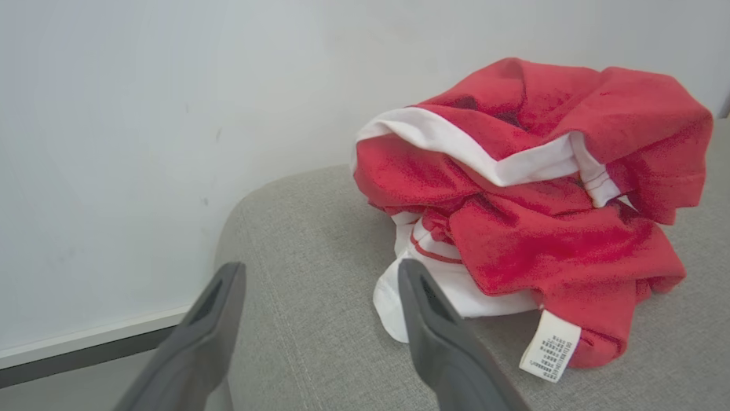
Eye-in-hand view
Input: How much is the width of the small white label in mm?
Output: Approx. 19 millimeters.
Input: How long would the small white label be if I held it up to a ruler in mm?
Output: Approx. 27 millimeters.
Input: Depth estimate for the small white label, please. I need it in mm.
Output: Approx. 170 millimeters.
